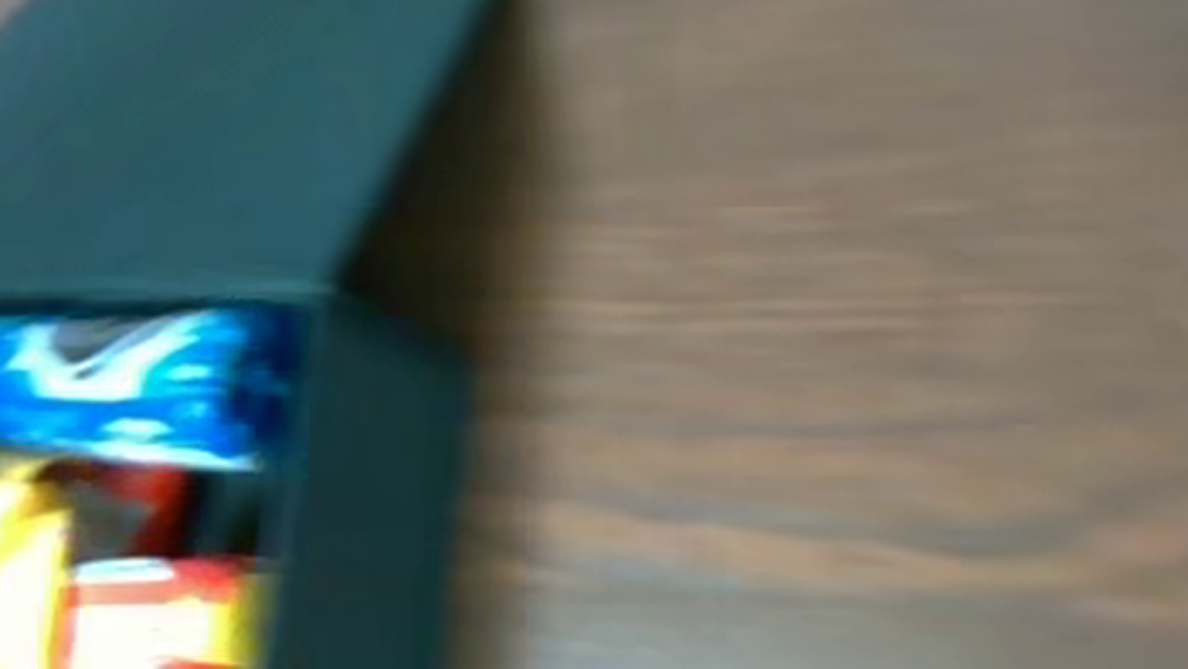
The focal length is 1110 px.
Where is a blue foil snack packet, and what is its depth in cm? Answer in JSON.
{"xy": [151, 388], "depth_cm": 27.7}
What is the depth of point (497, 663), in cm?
33.4
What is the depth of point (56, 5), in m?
0.41
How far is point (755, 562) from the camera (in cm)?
32.0
